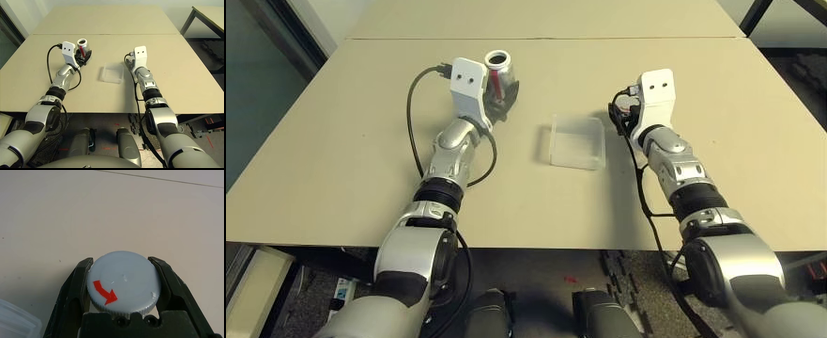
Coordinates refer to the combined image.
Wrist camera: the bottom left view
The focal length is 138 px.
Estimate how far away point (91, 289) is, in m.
0.091
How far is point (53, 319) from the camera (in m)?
0.070
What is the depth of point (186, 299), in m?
0.075
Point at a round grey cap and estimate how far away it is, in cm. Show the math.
Pixel: (124, 281)
Edge pixels: (87, 273), (160, 293)
Size in the image = √((160 - 87)² + (293 - 273)²) = 76 px
Physical size ≈ 5.1 cm
Distance = focal length · physical size / size in the image = 138 · 5.1 / 76 = 9.3 cm
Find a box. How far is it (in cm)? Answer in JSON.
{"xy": [14, 320], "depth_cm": 11.9}
